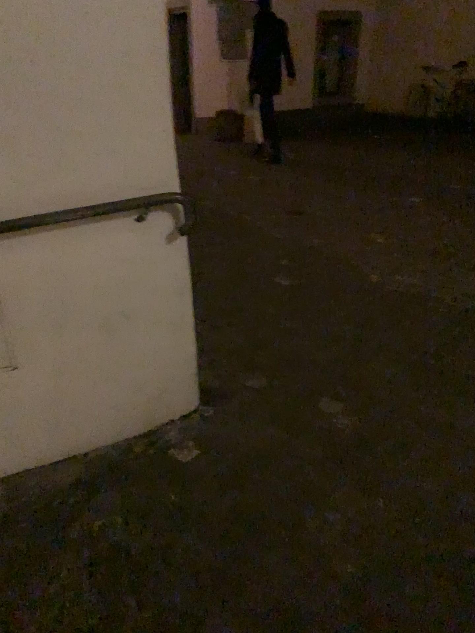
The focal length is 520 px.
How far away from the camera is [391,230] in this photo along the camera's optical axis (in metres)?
4.14

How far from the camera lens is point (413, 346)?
2.47 meters

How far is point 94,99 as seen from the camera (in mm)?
1461

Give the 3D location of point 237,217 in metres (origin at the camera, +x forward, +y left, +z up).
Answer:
(4.49, -0.01, 0.79)

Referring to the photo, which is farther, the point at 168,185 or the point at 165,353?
the point at 165,353

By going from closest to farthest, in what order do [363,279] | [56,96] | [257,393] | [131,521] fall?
[56,96], [131,521], [257,393], [363,279]

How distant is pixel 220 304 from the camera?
291 centimetres

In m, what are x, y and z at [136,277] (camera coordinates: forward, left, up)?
(1.74, 0.33, 0.11)

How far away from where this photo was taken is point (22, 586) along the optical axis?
57.8 inches

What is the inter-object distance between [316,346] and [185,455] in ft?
2.97

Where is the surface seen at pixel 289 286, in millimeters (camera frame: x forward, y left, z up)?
(3141, -317, 136)

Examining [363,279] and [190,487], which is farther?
[363,279]

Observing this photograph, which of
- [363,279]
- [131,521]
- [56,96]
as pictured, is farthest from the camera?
[363,279]

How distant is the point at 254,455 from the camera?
72.4 inches

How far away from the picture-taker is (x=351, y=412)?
2.02 metres

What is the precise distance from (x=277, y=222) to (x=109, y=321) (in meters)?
2.80

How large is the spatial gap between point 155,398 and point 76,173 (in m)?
0.86

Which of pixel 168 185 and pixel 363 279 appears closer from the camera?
pixel 168 185

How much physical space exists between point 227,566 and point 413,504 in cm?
60

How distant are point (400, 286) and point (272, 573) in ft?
6.92

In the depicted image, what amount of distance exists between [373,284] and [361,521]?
6.06 feet

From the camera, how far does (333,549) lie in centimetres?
149

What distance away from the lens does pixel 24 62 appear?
1.36 m
